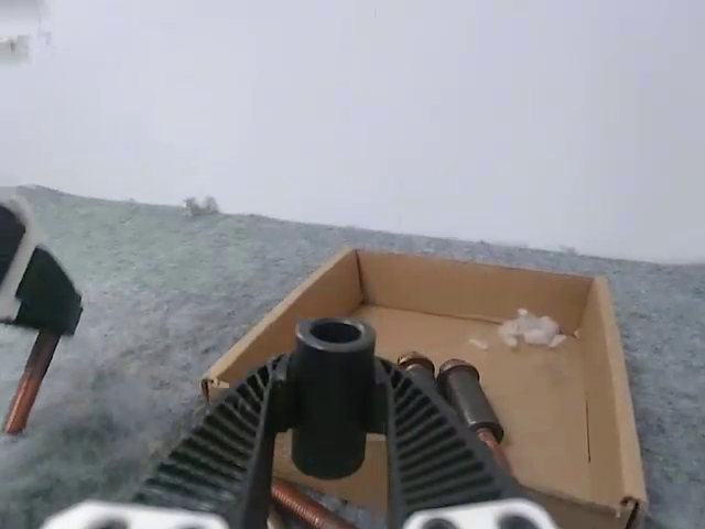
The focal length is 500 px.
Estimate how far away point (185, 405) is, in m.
0.241
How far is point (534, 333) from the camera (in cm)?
26.8
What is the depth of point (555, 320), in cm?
27.4
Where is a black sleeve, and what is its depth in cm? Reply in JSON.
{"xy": [328, 424], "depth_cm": 11.1}
